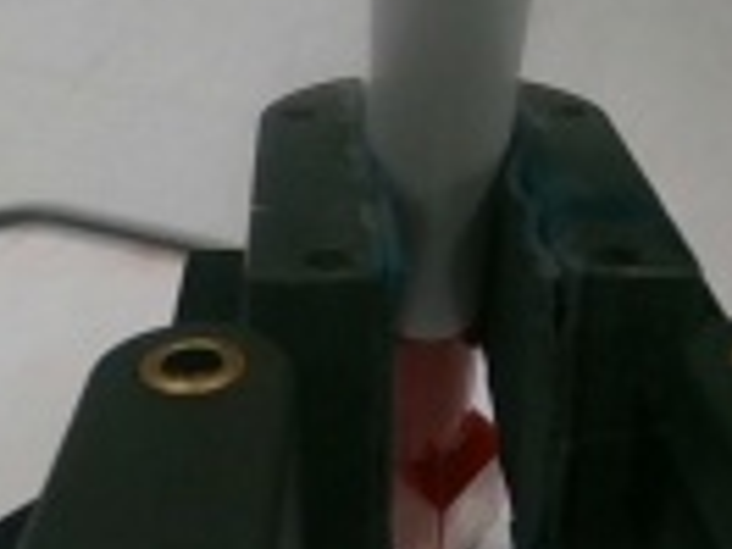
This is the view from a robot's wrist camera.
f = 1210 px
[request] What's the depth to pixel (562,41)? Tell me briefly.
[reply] The camera is separated from pixel (562,41) by 19.2 centimeters.
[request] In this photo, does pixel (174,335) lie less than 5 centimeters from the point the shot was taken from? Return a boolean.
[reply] false
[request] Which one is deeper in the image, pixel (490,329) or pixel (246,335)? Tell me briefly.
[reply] In this photo, of pixel (246,335) and pixel (490,329), the more distant one is pixel (490,329).
